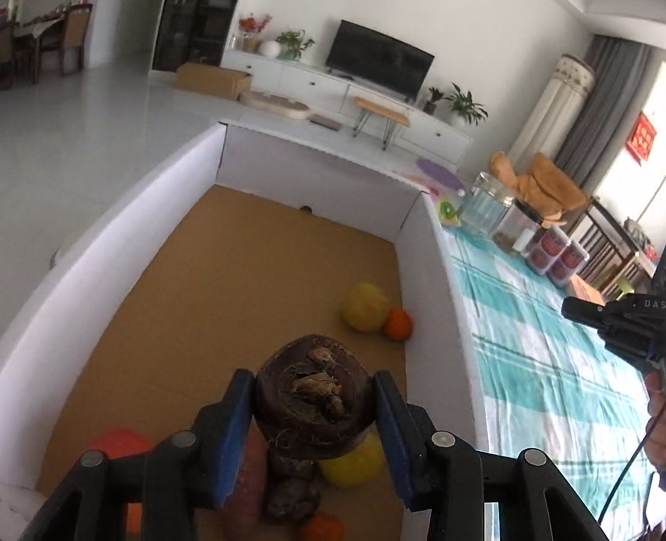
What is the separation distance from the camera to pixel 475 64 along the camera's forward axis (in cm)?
226.6

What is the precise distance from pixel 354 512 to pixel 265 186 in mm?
402

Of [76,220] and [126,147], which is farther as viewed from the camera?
[126,147]

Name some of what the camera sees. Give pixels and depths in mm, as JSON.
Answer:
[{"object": "sweet potato", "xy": [245, 491], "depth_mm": 156}, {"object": "white box", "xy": [440, 284], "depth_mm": 305}, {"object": "red-orange fruit", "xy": [118, 442], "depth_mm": 132}]

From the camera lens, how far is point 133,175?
4.308 feet

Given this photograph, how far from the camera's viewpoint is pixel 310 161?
0.412 metres

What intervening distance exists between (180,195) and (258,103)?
2388 mm

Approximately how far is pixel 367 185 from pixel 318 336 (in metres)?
0.345

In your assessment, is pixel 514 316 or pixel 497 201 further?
pixel 497 201

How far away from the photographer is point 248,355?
0.862ft

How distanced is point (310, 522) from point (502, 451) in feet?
0.811

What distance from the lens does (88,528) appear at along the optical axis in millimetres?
33

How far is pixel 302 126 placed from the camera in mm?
2301

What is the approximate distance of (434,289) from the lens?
1.021 ft

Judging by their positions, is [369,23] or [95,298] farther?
[369,23]

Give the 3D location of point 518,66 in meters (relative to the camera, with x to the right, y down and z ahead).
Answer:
(1.768, -1.944, 2.175)

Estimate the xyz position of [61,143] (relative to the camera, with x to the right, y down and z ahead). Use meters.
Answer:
(-1.614, -0.827, 1.309)

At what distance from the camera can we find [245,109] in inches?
88.85
